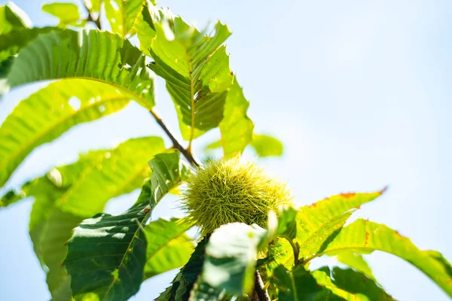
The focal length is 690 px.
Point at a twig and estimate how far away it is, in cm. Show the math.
Location: (174, 140)
Endpoints: (149, 110), (196, 166)
Size in the image = sqrt((196 - 149)^2 + (166 - 110)^2) = 73 px
True size ≈ 4.7 cm
Distance from the camera = focal length * true size / size in the image = 690 * 4.7 / 73 = 44.4 cm
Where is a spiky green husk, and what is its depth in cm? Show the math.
Location: (232, 195)
Endpoints: (182, 197), (288, 192)
Size in the image = sqrt((288 - 182)^2 + (197 - 192)^2) = 106 px
True size ≈ 6.1 cm
Distance from the camera = focal length * true size / size in the image = 690 * 6.1 / 106 = 39.7 cm
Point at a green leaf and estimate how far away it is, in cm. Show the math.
Location: (92, 197)
Endpoints: (42, 254), (146, 137)
Size in the image = sqrt((146 - 42)^2 + (254 - 137)^2) = 157 px
True size ≈ 10.6 cm
Distance from the camera = focal length * true size / size in the image = 690 * 10.6 / 157 = 46.6 cm
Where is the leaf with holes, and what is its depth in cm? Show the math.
Location: (192, 71)
Endpoints: (177, 17), (207, 130)
Size in the image = sqrt((207 - 177)^2 + (130 - 17)^2) = 117 px
True size ≈ 6.7 cm
Distance from the camera = focal length * true size / size in the image = 690 * 6.7 / 117 = 39.5 cm
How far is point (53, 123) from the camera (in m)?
0.454
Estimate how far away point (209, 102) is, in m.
0.420
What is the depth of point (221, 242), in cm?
28.7
